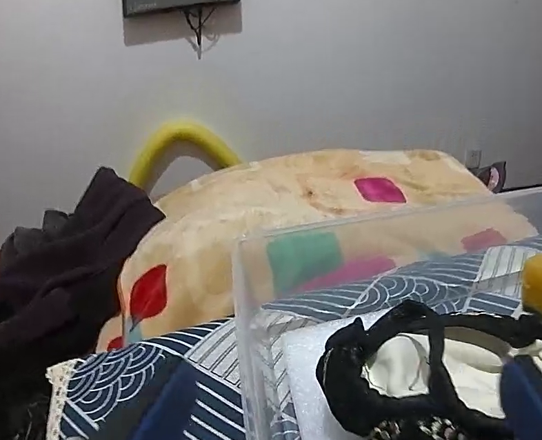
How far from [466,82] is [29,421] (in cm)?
185.8

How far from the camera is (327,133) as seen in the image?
1615 mm

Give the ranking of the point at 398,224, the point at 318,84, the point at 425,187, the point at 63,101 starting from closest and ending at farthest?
the point at 398,224 < the point at 425,187 < the point at 63,101 < the point at 318,84

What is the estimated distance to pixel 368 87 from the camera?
1.56 metres

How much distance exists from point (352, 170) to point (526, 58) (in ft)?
4.56

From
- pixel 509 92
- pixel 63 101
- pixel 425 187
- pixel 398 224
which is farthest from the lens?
pixel 509 92

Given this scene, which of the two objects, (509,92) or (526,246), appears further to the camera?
(509,92)

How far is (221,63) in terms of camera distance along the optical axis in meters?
1.42

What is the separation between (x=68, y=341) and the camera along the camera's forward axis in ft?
2.01

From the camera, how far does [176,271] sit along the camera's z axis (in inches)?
22.50

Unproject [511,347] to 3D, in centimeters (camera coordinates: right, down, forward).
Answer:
(11.8, 6.3, 17.9)

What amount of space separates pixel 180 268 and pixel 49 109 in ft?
3.74

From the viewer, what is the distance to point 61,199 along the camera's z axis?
1504 mm

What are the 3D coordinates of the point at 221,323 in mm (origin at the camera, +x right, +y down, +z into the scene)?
(-36, 73, 295)

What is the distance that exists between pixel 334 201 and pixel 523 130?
155.3 cm

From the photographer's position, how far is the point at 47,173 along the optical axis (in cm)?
144.9

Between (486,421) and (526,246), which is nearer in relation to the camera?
(486,421)

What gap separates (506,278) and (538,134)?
6.483 ft

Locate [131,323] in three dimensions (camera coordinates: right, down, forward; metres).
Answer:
(-0.197, 0.137, 0.555)

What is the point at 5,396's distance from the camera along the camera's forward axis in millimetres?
543

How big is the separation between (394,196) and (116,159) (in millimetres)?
1093

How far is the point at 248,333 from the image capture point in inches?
7.60

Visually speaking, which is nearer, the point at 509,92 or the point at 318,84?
the point at 318,84
